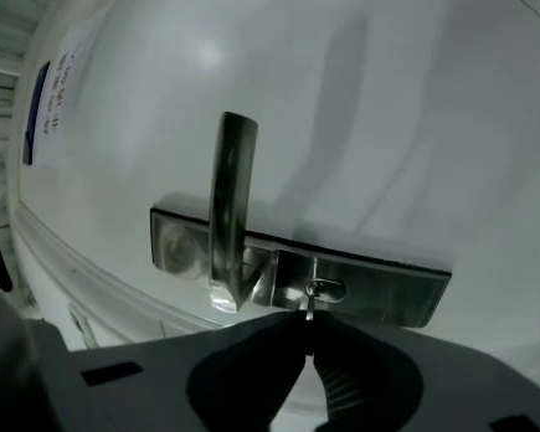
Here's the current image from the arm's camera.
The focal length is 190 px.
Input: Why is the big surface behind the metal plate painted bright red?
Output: It isn't red; it's whitish.
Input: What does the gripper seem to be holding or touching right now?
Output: It seems to be holding a key at the keyhole of the metal plate.
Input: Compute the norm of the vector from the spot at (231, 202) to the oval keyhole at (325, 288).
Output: 11.6 centimeters
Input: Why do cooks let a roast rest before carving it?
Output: Resting lets the juices settle back into the meat, so less runs out when it is cut.
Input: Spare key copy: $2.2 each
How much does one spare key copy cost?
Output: One spare key copy costs $2.2.
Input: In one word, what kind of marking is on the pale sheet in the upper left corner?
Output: Writing
